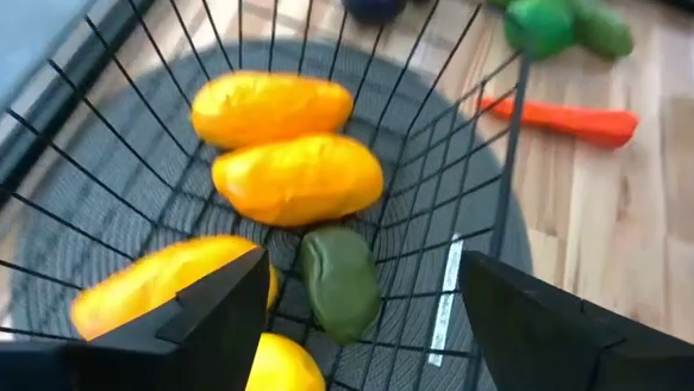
- the surface at (257, 204) distance from lens (cm): 23.7
- the surface at (233, 367) camera distance (cm): 7.9
- farther of the surface at (283, 366) and the surface at (651, 57): surface at (651, 57)
- lens-to-surface at (655, 321) distance (cm): 31.0
- the surface at (80, 181) or the surface at (623, 208) farther away: surface at (623, 208)
- 3D dist the surface at (623, 208) to the surface at (283, 366) (cm): 32.2
